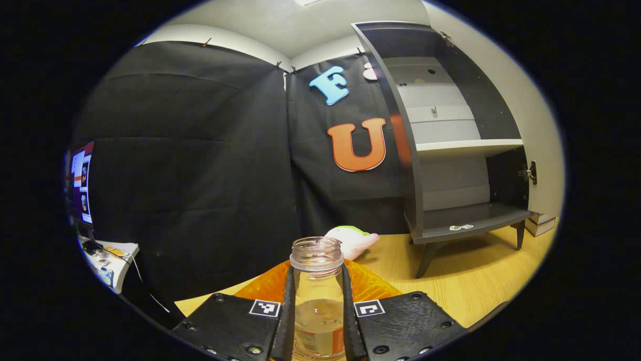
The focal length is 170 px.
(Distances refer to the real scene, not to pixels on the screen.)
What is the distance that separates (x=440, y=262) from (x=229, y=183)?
85.8cm

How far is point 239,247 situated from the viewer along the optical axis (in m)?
0.669

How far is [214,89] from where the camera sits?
61.6cm

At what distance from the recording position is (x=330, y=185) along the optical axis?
2.722 ft

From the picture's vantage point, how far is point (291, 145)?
36.86 inches

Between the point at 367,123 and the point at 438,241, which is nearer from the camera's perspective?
the point at 438,241

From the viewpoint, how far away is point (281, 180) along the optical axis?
2.866 feet

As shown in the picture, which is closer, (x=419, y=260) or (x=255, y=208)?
(x=419, y=260)

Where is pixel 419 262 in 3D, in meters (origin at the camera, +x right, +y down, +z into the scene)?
(0.275, 0.259, 0.355)

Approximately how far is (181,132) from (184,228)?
477 mm

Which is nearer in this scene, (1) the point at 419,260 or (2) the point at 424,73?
(1) the point at 419,260

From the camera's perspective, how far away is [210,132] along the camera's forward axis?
63.2 cm

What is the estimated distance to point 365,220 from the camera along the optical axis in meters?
0.740

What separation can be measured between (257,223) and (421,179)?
0.722m

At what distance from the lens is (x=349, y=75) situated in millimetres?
872

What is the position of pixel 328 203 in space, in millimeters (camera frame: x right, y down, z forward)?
(40, 129, 834)

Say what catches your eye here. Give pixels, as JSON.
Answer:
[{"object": "bottle", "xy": [317, 299]}, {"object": "cabinet", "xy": [449, 152]}]

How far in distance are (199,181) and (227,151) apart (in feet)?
0.690
